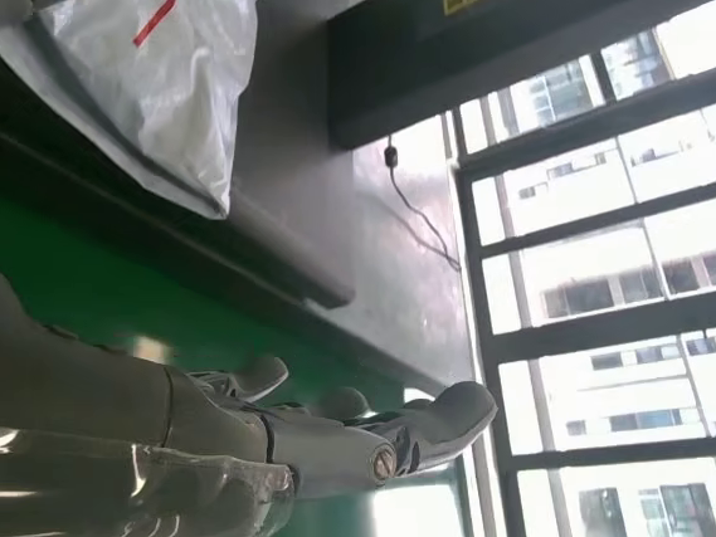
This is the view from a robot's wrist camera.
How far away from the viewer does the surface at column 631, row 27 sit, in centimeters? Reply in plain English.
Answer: Roughly 38.7 cm.
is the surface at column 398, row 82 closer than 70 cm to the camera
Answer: Yep.
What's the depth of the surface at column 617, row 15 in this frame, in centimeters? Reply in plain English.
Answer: 38.1 cm or so.
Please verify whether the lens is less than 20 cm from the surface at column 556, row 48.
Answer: Nope.
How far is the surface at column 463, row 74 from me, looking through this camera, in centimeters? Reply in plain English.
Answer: It's 42.1 cm away.
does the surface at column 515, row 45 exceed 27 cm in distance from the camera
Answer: Yep.
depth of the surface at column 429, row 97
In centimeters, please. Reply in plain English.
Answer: Its depth is about 43.8 cm.
